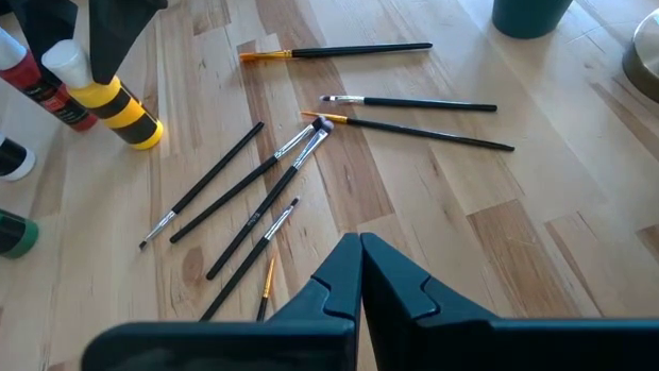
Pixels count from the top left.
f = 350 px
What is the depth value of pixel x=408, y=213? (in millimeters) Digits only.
244
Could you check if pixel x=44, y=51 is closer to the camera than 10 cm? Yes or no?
no
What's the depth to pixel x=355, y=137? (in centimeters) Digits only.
28.0
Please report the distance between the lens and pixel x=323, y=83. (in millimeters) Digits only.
313
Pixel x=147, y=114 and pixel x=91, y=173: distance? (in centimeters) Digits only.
7.8
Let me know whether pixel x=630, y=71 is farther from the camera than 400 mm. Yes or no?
no
